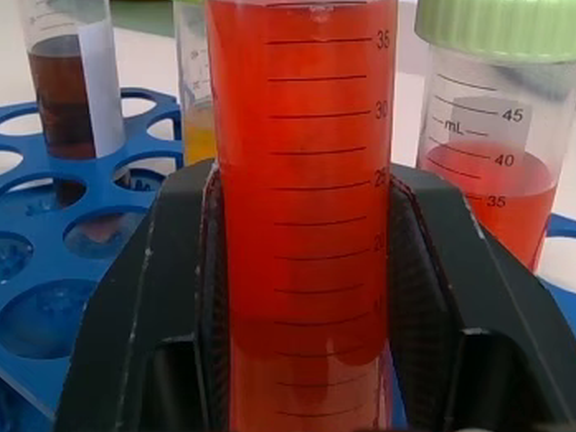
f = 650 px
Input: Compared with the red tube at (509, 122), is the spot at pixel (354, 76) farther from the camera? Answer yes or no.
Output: no
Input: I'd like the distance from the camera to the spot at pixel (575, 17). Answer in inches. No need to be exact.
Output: It's about 4in away.
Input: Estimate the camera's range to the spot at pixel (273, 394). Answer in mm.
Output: Roughly 99mm.
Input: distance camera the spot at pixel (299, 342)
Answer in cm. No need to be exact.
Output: Looks like 9cm.
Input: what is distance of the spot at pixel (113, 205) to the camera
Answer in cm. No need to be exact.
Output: I'd estimate 19cm.
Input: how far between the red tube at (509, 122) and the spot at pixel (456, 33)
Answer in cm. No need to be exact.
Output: My estimate is 2cm.
